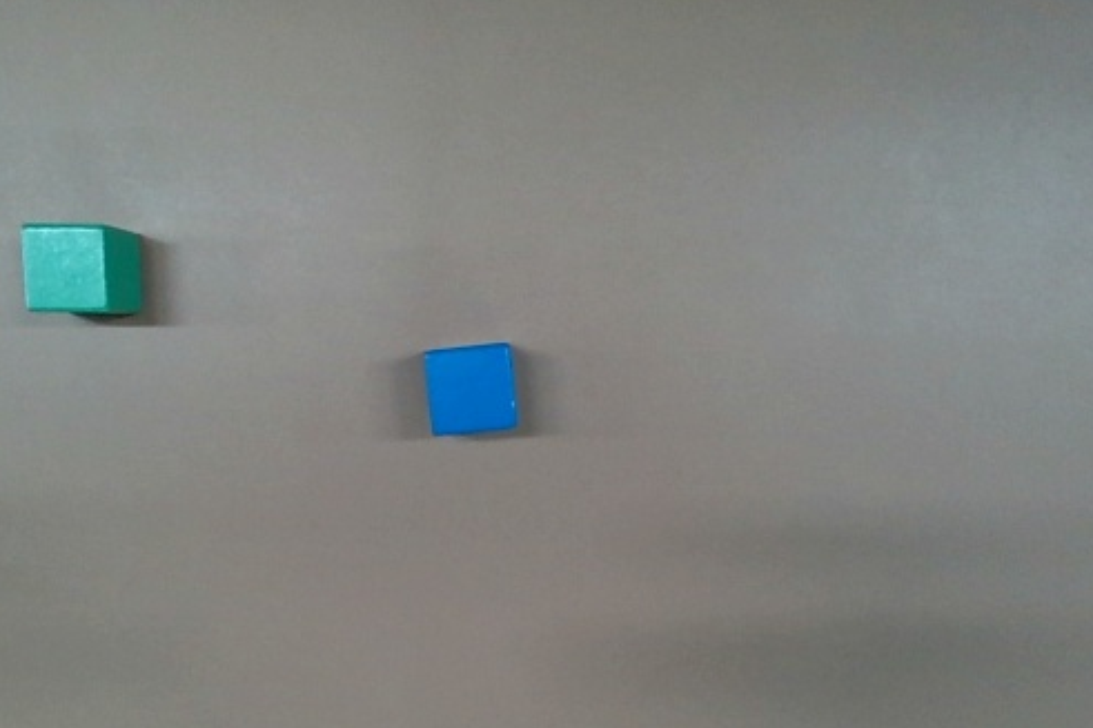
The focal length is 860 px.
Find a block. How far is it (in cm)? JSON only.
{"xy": [83, 266], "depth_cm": 49.6}
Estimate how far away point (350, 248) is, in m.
0.54
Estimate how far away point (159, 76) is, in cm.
52.1
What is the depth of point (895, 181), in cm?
51.6
